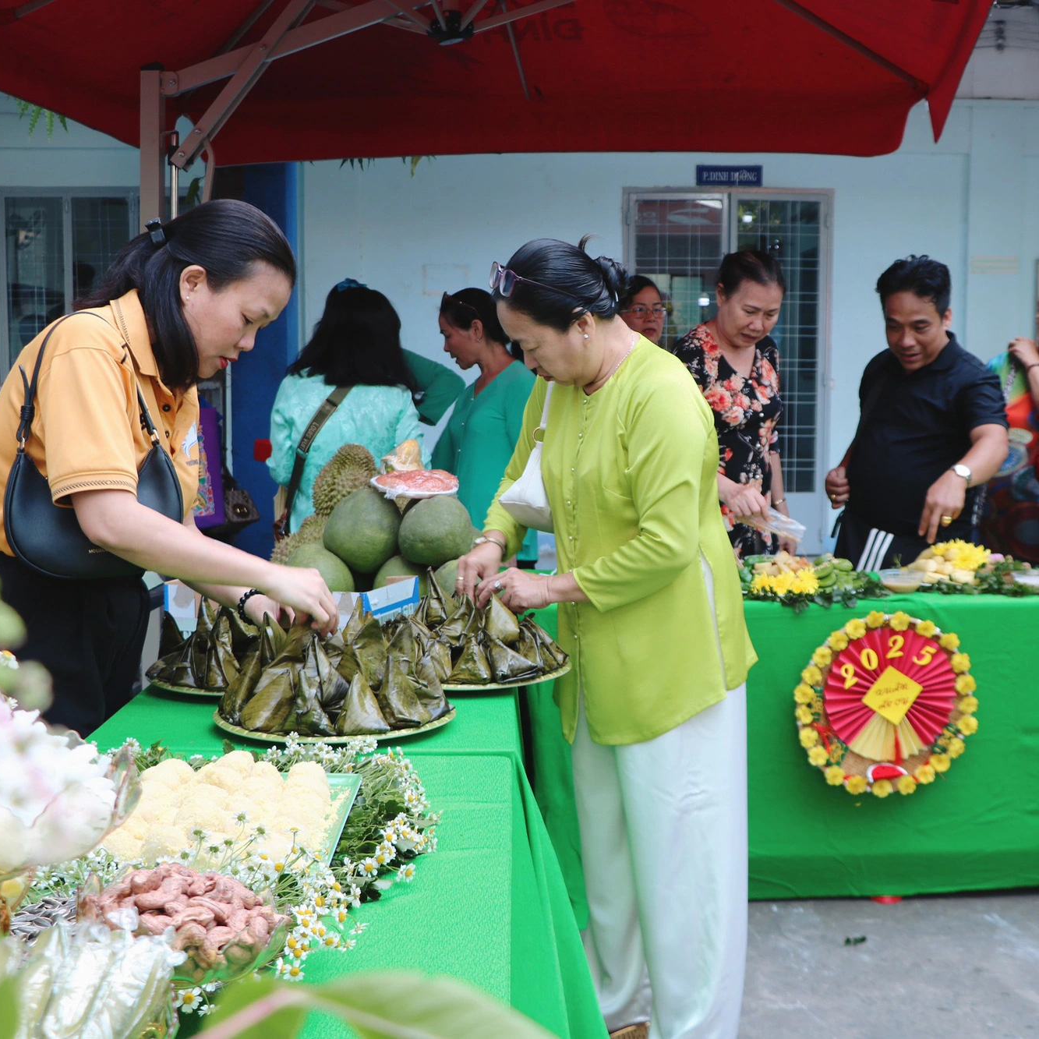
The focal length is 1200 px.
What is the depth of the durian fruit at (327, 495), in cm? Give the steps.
Endpoints: (368, 450), (272, 559)
Actual size ≈ 39.9 cm
Size in pixels = √((368 − 272)² + (559 − 450)²) = 145 px
Depth = focal length × actual size / size in pixels = 1200 × 39.9 / 145 = 330.2 cm
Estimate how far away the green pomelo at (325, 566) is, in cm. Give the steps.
Endpoints: (291, 551), (354, 590)
Actual size ≈ 18.4 cm
Size in pixels = √((354 − 291)² + (590 − 551)²) = 74 px
Depth = focal length × actual size / size in pixels = 1200 × 18.4 / 74 = 298.4 cm
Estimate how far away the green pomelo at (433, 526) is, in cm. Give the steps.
Endpoints: (398, 532), (477, 533)
Actual size ≈ 19.6 cm
Size in pixels = √((477 − 398)² + (533 − 532)²) = 79 px
Depth = focal length × actual size / size in pixels = 1200 × 19.6 / 79 = 297.7 cm
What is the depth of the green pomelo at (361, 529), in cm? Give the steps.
Endpoints: (388, 499), (339, 558)
Actual size ≈ 19.2 cm
Size in pixels = √((388 − 339)² + (558 − 499)²) = 77 px
Depth = focal length × actual size / size in pixels = 1200 × 19.2 / 77 = 299.2 cm
